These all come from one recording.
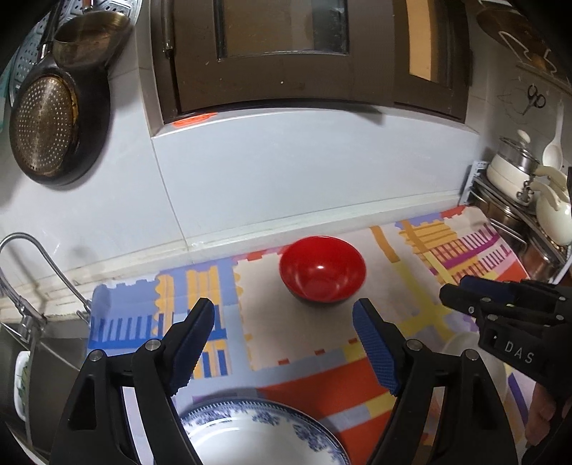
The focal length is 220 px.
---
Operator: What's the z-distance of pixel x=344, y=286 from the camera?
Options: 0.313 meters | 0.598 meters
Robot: 0.313 meters
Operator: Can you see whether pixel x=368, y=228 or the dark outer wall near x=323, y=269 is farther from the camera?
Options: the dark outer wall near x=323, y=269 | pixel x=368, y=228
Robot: pixel x=368, y=228
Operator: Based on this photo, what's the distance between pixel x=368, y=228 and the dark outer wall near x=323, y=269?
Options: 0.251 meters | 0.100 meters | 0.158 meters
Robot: 0.158 meters
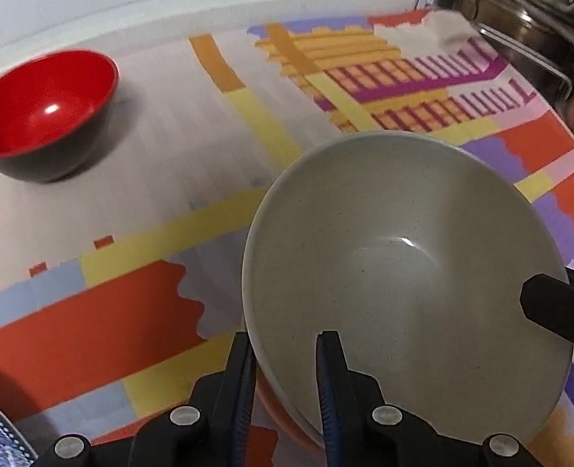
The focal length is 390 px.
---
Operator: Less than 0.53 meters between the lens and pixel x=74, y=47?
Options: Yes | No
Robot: Yes
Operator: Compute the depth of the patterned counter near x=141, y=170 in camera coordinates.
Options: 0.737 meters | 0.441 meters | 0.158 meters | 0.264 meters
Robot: 0.264 meters
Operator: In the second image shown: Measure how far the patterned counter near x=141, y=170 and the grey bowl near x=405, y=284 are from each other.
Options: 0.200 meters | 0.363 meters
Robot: 0.200 meters
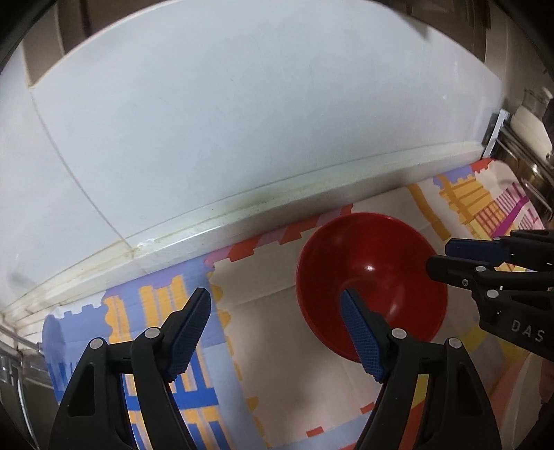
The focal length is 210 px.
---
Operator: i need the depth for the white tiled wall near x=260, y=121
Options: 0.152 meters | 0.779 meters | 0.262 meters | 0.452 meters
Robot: 0.152 meters
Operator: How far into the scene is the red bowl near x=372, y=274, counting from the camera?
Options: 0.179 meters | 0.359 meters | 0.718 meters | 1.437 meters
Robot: 0.179 meters
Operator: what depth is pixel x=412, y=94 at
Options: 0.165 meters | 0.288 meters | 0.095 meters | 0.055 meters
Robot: 0.165 meters
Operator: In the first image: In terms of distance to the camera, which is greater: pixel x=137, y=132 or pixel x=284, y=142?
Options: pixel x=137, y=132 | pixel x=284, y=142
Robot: pixel x=284, y=142
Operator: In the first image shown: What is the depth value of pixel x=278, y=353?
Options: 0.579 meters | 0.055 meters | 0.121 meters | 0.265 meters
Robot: 0.265 meters
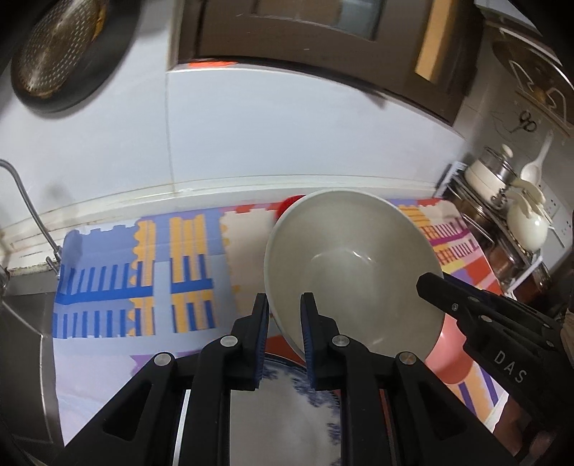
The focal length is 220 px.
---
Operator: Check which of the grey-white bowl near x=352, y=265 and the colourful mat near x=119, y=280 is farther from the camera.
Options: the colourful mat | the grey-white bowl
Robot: the colourful mat
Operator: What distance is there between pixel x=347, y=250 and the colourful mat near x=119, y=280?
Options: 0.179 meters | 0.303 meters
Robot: 0.303 meters
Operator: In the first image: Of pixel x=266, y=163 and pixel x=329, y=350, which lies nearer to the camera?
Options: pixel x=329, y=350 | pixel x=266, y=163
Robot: pixel x=329, y=350
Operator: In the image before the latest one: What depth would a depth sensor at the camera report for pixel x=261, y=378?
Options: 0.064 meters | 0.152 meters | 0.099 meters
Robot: 0.152 meters
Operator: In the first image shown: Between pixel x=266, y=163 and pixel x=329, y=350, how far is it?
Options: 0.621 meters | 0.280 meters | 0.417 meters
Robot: 0.280 meters
